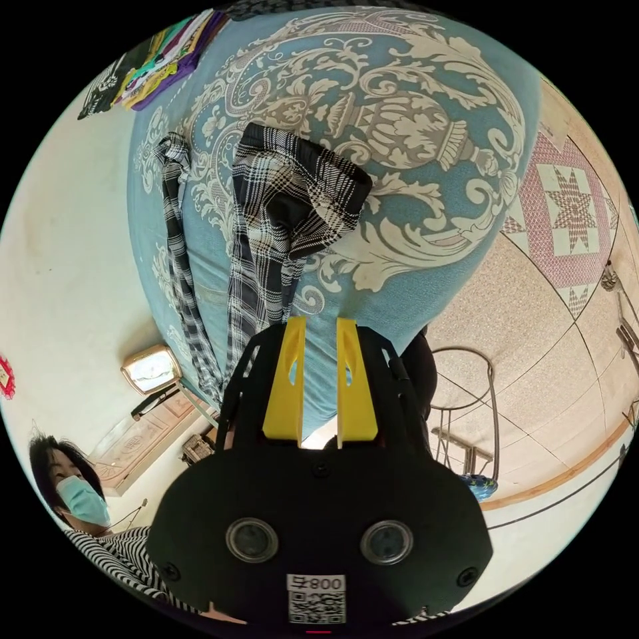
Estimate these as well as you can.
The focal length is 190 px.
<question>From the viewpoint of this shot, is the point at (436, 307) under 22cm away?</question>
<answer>Yes.</answer>
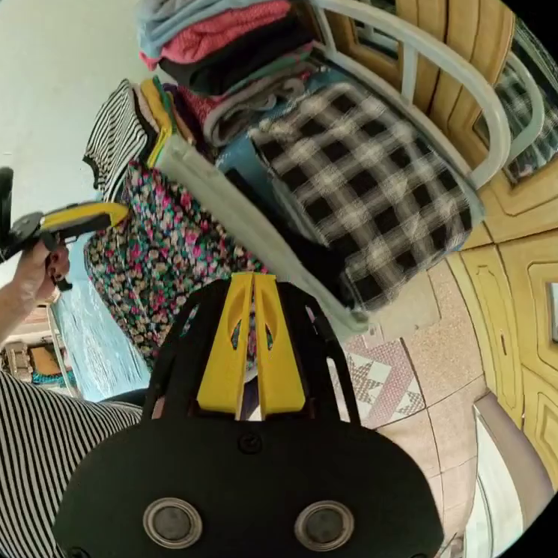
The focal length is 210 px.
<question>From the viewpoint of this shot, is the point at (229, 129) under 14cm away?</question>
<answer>No.</answer>
